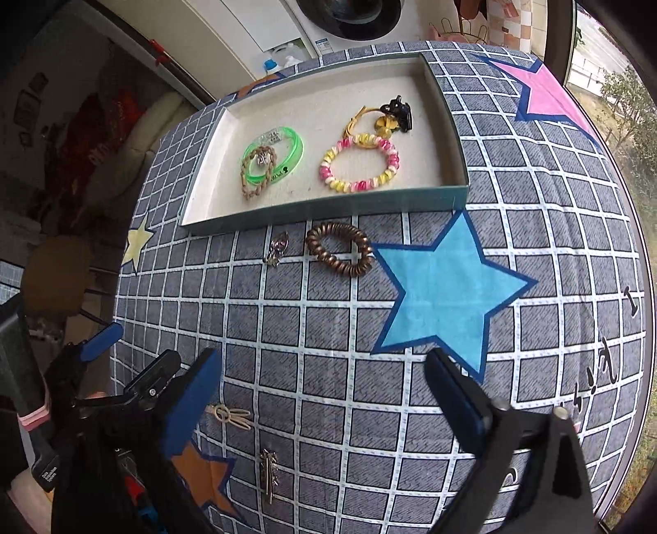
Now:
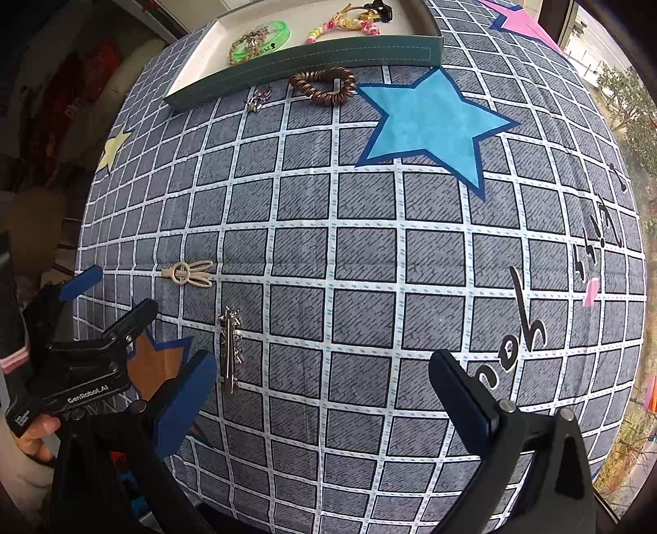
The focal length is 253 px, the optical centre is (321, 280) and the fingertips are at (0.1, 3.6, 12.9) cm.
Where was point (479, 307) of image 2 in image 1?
[460, 464]
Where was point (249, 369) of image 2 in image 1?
[283, 489]
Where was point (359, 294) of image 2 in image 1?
[367, 457]
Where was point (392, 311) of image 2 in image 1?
[391, 469]
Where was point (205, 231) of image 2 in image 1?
[240, 385]
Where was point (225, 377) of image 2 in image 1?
[265, 492]
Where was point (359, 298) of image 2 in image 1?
[367, 459]
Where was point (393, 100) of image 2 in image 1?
[411, 269]
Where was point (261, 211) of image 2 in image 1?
[289, 382]
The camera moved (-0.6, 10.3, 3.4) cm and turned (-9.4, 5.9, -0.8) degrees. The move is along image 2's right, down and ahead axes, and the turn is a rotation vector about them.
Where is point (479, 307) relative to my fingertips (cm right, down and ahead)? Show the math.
In image 1: (460, 464)
Lens distortion: too large to triangulate
Depth by eye ≈ 13.1 cm
Right of the camera ≈ 9.6 cm
Down from the camera ≈ 1.6 cm
From the fingertips = (right, down, depth) − fingertips = (9.6, 1.6, 13.1) − (0.1, 3.6, 12.9) = (9.5, -2.0, 0.2) cm
Is that point where the fingertips would close? no
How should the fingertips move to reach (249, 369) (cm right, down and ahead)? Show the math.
In image 1: (283, 489)
Lens distortion: too large to triangulate
Depth by eye ≈ 17.1 cm
Right of the camera ≈ -5.2 cm
Down from the camera ≈ 6.5 cm
From the fingertips = (right, down, depth) − fingertips = (-5.2, 6.5, 17.1) − (0.1, 3.6, 12.9) = (-5.3, 2.9, 4.2) cm
Is that point where the fingertips would close? no
